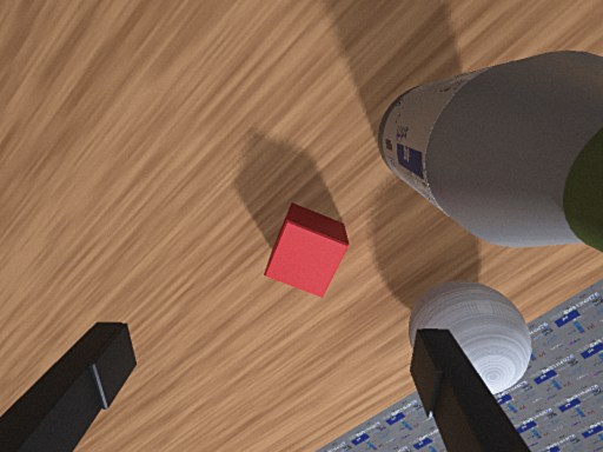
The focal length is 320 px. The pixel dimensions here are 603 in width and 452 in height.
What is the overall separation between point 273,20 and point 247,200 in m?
0.100

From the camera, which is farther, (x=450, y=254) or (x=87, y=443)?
(x=87, y=443)

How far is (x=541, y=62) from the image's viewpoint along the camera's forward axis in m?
0.077

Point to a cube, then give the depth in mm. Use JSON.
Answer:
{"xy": [307, 251], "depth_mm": 171}

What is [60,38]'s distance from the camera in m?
0.174

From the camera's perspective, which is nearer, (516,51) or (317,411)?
(516,51)

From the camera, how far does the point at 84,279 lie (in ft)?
0.741

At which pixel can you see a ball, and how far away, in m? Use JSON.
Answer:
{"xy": [478, 328], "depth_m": 0.161}

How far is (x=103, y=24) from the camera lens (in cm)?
17.1

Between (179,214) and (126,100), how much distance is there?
0.238 feet

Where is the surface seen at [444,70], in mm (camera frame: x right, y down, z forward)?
(77, -84, 171)

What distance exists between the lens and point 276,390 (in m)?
0.253

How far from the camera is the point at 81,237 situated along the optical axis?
0.215m

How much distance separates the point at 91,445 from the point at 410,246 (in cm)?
32.9

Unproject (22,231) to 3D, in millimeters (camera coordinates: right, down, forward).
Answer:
(-189, 4, 215)

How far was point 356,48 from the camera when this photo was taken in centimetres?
16.9

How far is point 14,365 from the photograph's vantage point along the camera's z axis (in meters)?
0.257

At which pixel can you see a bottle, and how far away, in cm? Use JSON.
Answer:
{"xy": [508, 148], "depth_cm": 7.3}

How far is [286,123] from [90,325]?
8.29 inches

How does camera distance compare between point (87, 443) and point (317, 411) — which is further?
point (87, 443)
